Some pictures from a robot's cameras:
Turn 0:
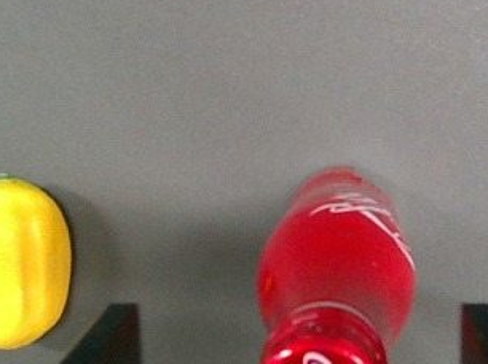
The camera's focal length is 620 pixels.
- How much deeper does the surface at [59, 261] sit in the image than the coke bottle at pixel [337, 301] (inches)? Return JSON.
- {"estimate_in": 6.3}
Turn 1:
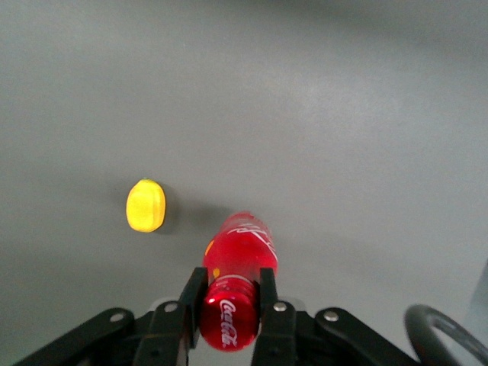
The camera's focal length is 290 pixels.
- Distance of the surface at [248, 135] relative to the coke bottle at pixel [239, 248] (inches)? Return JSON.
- {"estimate_in": 10.9}
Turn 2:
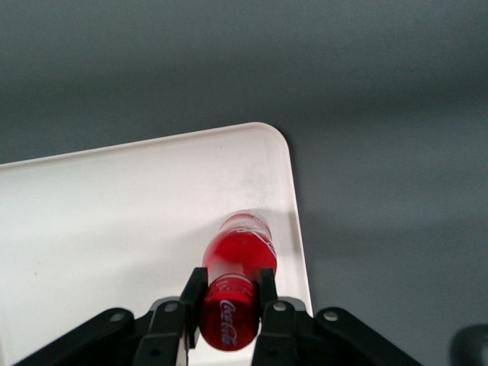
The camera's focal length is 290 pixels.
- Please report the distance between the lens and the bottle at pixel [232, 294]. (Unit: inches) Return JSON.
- {"estimate_in": 5.1}
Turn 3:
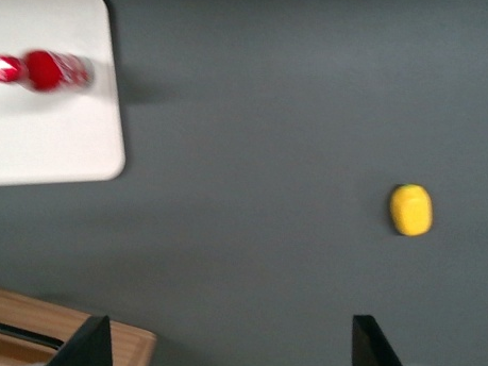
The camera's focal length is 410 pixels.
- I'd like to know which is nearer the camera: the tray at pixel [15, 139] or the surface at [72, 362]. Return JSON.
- {"estimate": "surface at [72, 362]"}
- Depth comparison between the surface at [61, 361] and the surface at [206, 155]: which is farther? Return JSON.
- {"estimate": "surface at [206, 155]"}
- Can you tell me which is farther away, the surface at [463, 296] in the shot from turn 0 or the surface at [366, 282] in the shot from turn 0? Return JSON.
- {"estimate": "surface at [463, 296] in the shot from turn 0"}
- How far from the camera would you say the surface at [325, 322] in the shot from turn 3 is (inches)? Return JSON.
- {"estimate_in": 26.4}
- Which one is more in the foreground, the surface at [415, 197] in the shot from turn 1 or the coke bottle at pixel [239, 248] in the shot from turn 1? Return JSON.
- {"estimate": "coke bottle at pixel [239, 248] in the shot from turn 1"}
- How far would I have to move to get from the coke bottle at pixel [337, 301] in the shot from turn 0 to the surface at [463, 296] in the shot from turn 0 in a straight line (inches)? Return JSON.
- {"estimate_in": 6.9}
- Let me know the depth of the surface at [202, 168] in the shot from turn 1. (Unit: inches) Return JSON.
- {"estimate_in": 17.5}
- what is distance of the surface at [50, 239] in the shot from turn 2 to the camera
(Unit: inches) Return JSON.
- {"estimate_in": 12.9}
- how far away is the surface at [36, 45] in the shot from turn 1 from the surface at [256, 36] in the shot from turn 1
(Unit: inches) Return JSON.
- {"estimate_in": 12.4}
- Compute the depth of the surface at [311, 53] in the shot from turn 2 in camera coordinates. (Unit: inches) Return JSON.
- {"estimate_in": 12.0}
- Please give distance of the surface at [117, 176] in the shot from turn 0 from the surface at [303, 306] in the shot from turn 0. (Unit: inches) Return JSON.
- {"estimate_in": 7.5}
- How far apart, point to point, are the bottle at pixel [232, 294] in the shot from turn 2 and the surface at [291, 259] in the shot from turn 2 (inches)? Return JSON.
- {"estimate_in": 7.8}
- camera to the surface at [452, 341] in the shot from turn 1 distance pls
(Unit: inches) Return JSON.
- {"estimate_in": 12.3}
